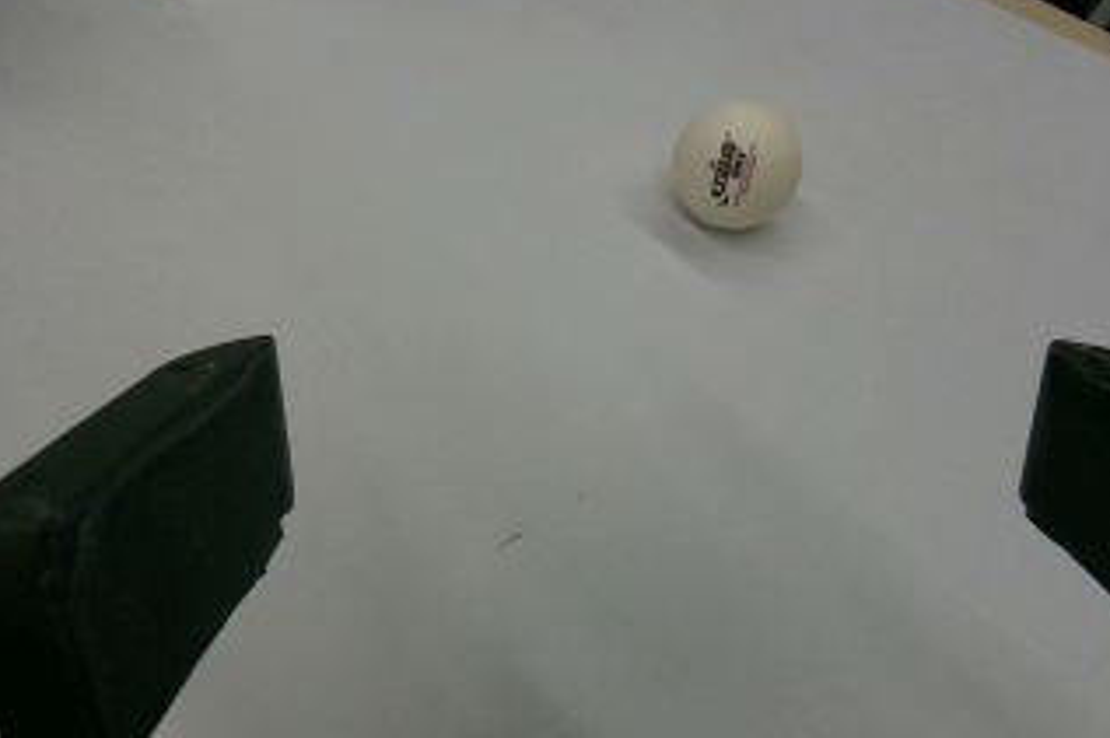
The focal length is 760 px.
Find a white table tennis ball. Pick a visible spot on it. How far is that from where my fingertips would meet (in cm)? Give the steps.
Where the fingertips would meet: at (650, 361), depth ≈ 11.2 cm
White table tennis ball: at (737, 155), depth ≈ 21.8 cm
Ahead = object depth − fingertip depth = 21.8 − 11.2 = 10.6 cm
Right of the fingertips ≈ 3.3 cm
Down from the fingertips ≈ -5.3 cm
Straight-line distance = √(ahead² + right² + down²) = √(10.6² + 3.3² + (-5.3)²) = 12.3 cm
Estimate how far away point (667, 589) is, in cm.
16.5
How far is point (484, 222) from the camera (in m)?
0.231
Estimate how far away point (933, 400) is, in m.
0.210
